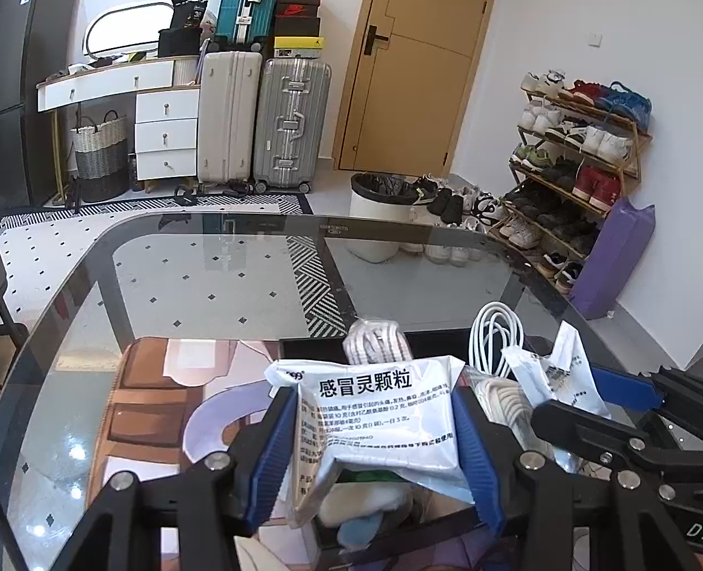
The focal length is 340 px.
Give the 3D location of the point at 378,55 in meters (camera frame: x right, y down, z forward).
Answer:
(0.149, -1.518, 1.888)

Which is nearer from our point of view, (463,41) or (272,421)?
(272,421)

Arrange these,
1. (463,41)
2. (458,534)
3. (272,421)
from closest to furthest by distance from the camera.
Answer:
(272,421), (458,534), (463,41)

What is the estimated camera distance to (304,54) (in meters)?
1.489

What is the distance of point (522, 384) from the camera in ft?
0.436

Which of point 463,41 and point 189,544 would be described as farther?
point 463,41

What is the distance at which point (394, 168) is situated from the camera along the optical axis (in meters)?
2.434

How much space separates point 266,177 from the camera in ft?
5.692

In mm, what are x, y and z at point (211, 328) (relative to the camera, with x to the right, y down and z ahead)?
(-128, 38, 294)

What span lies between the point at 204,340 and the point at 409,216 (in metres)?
1.051

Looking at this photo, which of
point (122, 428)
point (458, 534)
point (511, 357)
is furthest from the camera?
point (122, 428)

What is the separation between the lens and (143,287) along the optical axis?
0.325 m

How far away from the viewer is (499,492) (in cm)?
6.3

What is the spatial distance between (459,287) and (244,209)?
134.1cm

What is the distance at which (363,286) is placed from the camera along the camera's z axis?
0.414 m

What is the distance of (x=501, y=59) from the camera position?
1.827 metres

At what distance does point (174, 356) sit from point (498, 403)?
0.797 feet

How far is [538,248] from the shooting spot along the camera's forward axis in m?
1.655

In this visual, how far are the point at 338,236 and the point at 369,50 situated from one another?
199.5 cm

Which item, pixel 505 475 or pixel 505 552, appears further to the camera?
pixel 505 552

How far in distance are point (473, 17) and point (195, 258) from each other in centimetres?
259.3

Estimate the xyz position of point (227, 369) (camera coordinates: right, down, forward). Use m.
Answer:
(-0.099, 0.065, 0.255)

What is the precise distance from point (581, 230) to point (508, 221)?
1.730ft
